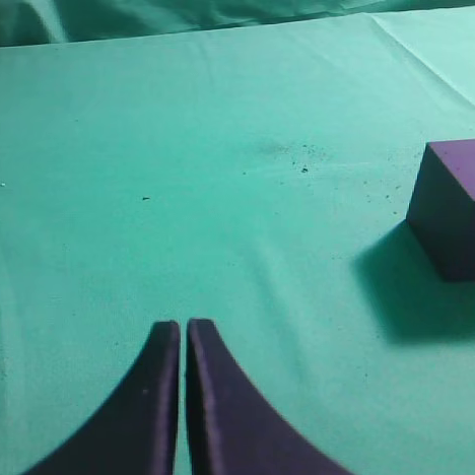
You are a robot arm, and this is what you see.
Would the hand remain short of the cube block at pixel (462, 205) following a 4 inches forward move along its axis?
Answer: Yes.
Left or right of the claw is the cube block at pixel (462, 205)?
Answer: Right.
